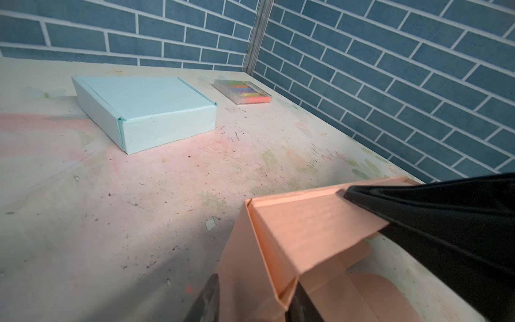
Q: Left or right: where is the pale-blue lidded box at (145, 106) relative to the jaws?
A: left
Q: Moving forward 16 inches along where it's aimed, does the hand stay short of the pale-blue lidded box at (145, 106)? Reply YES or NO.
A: NO
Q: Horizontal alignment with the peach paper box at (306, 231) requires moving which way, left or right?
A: right
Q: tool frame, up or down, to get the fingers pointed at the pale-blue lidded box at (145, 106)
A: up
